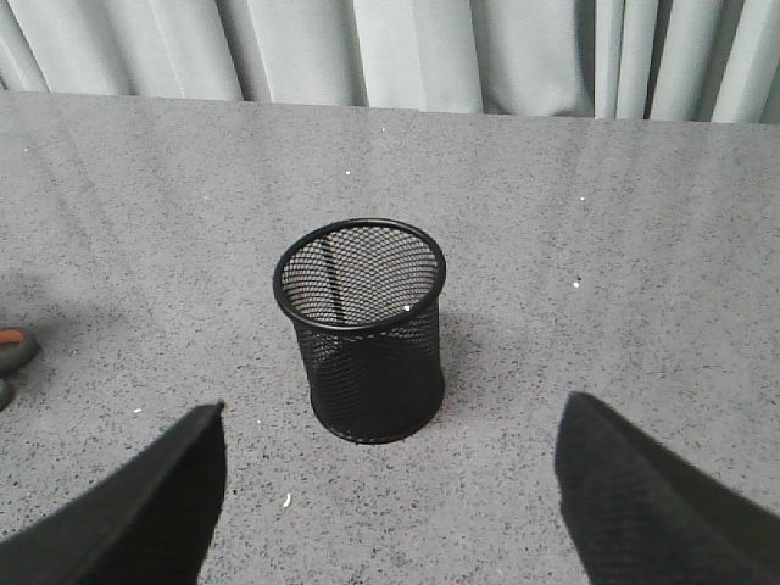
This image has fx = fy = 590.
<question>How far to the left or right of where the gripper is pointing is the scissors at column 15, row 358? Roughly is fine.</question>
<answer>Best guess: 25cm to the left.</answer>
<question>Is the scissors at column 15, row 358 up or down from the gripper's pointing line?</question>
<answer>Move down.</answer>
